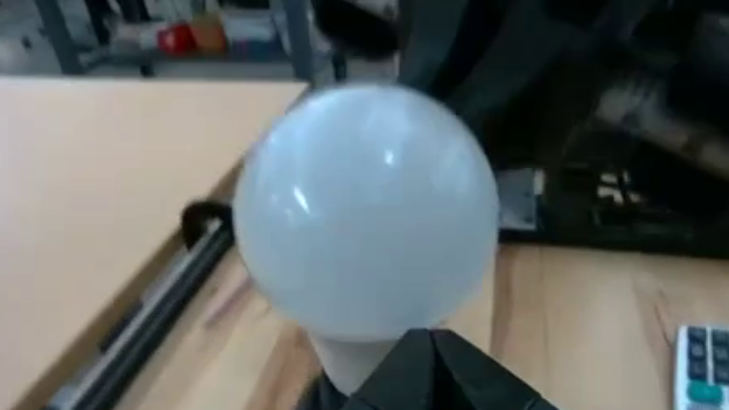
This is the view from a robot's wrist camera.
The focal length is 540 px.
[request] How wide is the lightbulb from the gripper's point of view?
[reply] About 6.6 centimetres
[request] What's the range from the camera to the lightbulb?
[reply] About 12.4 centimetres
